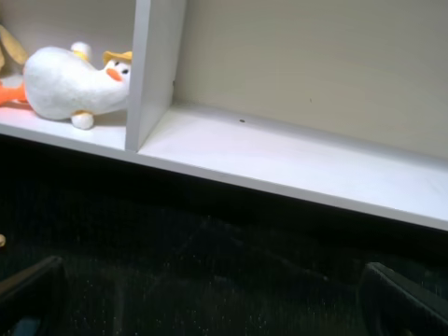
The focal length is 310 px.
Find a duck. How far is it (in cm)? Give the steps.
Pixel: (71, 91)
Edge pixels: (45, 117), (59, 48)
Size in the image = √((59 - 45)² + (117 - 48)²) = 70 px
Real size ≈ 7.3 cm
Depth = focal length × real size / size in the image = 310 × 7.3 / 70 = 32.3 cm
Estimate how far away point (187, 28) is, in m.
0.432
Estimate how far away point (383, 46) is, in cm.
42.7
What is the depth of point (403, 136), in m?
0.486
